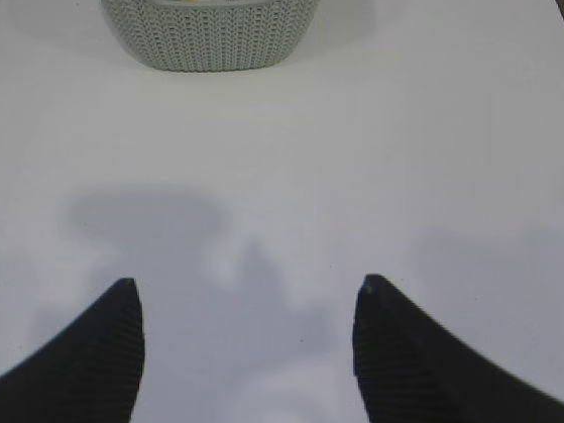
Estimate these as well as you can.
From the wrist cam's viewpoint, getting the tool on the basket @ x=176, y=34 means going up.
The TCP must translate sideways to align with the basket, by 1.6 inches left.
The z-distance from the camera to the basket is 12.2 inches.
